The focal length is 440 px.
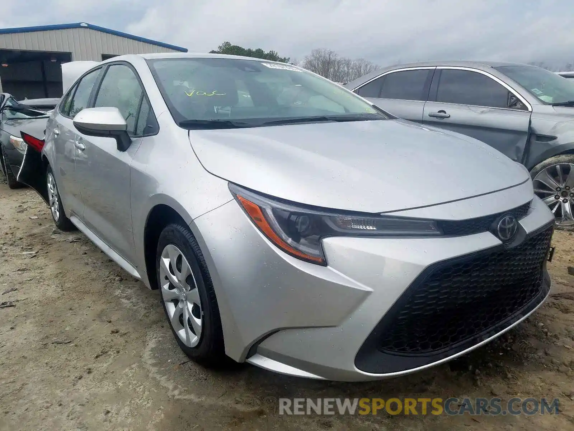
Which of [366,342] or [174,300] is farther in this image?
[174,300]

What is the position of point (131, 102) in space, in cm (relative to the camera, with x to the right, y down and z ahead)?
(-91, -66, 259)

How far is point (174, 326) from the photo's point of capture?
7.23 feet

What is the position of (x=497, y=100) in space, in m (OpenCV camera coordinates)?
(2.07, -1.13, 4.33)

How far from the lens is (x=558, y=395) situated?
188 cm

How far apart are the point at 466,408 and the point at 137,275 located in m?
1.80

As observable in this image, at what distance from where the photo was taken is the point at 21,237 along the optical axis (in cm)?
430

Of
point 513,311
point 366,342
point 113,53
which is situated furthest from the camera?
point 113,53

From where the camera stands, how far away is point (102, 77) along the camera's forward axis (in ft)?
10.5

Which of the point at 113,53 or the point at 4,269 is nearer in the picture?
the point at 4,269

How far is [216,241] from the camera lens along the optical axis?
1703 millimetres

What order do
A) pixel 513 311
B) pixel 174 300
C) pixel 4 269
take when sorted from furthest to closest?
pixel 4 269 → pixel 174 300 → pixel 513 311

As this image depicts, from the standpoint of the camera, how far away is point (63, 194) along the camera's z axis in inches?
143

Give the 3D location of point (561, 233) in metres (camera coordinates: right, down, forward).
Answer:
(2.46, 0.17, 3.93)

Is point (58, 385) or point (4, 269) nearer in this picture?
point (58, 385)

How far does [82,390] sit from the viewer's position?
2.02 metres

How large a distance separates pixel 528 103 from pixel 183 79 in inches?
128

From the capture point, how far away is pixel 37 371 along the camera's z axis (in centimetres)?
217

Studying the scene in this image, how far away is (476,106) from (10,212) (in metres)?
5.43

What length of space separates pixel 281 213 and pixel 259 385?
92cm

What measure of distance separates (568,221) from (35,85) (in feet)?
112

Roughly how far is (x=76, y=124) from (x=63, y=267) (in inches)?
60.9

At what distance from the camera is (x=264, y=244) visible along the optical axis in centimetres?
158
